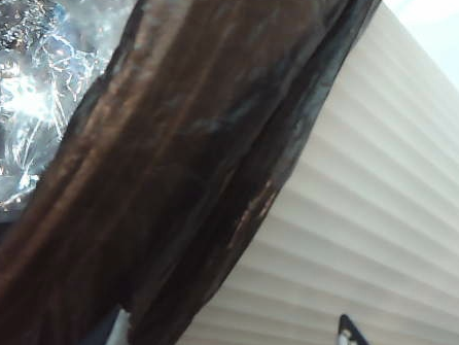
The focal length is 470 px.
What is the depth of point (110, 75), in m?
0.10
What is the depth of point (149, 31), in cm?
10.4
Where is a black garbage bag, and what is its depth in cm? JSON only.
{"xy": [172, 164], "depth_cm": 10.8}
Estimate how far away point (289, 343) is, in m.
0.17
